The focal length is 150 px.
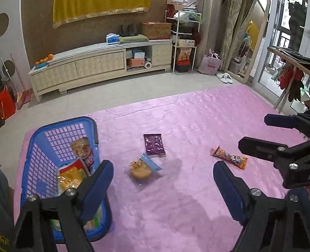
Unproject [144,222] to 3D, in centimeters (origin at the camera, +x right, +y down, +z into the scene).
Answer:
(-2.4, 20.2, 26.3)

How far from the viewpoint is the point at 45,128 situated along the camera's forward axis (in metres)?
0.28

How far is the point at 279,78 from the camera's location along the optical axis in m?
0.64

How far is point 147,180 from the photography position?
1.107 feet

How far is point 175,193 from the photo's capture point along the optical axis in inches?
12.35

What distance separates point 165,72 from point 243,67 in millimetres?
1315

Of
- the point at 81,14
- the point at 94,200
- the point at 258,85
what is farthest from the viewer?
the point at 258,85

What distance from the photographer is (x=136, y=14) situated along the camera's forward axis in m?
1.40

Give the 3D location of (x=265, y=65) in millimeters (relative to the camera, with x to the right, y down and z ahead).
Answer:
(1416, -776, 1404)

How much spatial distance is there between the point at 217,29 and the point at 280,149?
79.22 inches

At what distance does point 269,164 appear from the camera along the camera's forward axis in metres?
0.35

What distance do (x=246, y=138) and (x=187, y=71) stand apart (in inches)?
73.18

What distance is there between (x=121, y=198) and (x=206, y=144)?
27.9 cm

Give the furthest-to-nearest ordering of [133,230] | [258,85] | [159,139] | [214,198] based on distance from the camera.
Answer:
[258,85] > [159,139] > [214,198] > [133,230]

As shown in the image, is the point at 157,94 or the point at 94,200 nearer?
the point at 94,200

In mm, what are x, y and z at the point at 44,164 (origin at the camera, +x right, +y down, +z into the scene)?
(-266, 94, 275)

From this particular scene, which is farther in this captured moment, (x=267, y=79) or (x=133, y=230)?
(x=267, y=79)

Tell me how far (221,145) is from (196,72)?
63.18 inches

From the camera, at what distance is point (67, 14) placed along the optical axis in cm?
101.5

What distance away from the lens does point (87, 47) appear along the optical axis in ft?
4.38

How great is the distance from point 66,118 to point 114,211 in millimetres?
1096

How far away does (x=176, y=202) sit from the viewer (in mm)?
296
